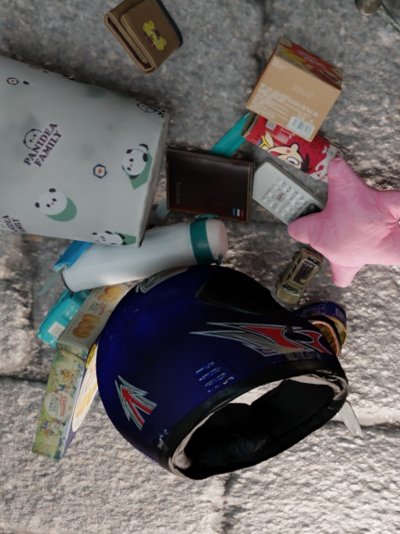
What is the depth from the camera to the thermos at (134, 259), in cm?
115.8
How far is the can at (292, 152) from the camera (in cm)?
111.0
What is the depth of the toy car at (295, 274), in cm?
121.1
